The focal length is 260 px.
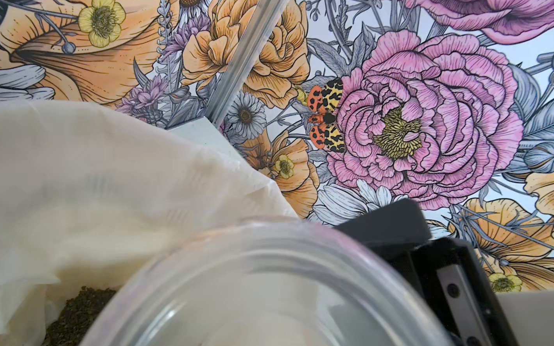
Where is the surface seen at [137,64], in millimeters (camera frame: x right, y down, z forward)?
(-224, -162, 424)

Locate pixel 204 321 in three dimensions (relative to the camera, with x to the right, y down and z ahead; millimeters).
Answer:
(-22, 41, 76)

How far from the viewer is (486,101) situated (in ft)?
1.56

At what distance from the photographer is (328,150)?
0.65 m

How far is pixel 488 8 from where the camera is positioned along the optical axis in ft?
1.43

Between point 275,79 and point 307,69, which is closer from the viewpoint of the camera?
point 307,69

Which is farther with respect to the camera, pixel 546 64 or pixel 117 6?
pixel 546 64

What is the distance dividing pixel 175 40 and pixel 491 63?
0.53 m

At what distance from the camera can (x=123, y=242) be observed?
0.932 feet

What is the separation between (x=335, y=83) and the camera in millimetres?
583

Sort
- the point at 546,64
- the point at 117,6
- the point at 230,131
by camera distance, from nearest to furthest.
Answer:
1. the point at 117,6
2. the point at 546,64
3. the point at 230,131

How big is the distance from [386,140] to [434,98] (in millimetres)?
110

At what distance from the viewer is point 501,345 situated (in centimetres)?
10.1

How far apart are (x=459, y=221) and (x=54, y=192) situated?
677mm

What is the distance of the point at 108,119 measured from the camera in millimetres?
189

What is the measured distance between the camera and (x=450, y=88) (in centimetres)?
49.4

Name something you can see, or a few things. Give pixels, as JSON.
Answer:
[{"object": "jar", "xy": [268, 345]}]

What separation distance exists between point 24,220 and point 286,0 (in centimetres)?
57.1
